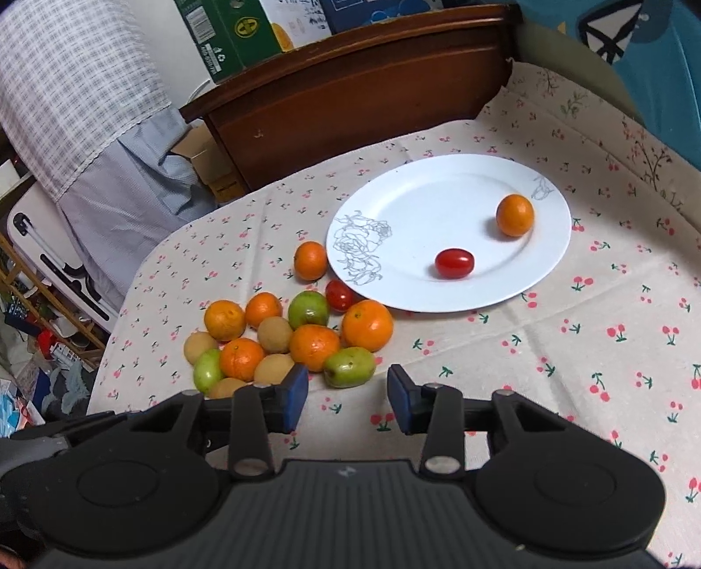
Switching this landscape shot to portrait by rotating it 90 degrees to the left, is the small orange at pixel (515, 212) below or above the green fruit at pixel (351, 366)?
Above.

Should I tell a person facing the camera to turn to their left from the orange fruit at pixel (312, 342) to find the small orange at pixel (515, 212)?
Yes.

